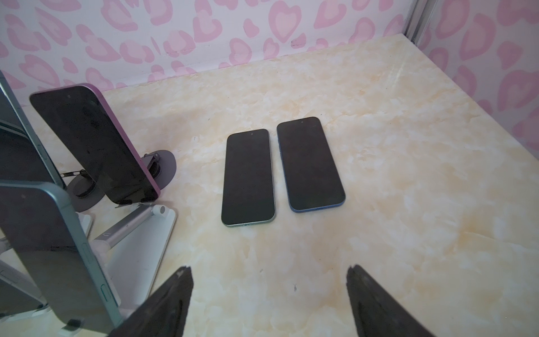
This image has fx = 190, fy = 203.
Q: Suppose the image is a map with north at the top. Is the teal phone at column 70, row 274 north of the back phone at column 248, row 188?
A) no
B) yes
A: A
Q: With a barrier placed midway between the back phone at column 248, row 188 and the teal phone at column 70, row 274, which side of it in the image, left or right, would the arm reach to grab the back phone at column 248, row 188?
A) right
B) left
A: A
Q: Hit the purple phone at column 73, row 108 from its left side, as seen in the image: would it move toward the picture's middle?
A) yes
B) no
A: A
Q: If something is placed just right of the teal phone at column 70, row 274 in the picture, is it on the side of the teal phone at column 70, row 274 that faces the back phone at column 248, row 188?
A) yes
B) no
A: A
Q: Were the purple phone at column 73, row 108 exchanged with an item placed at the very middle of the picture, in which direction, left or right, would the item be carried?
A) right
B) left
A: B
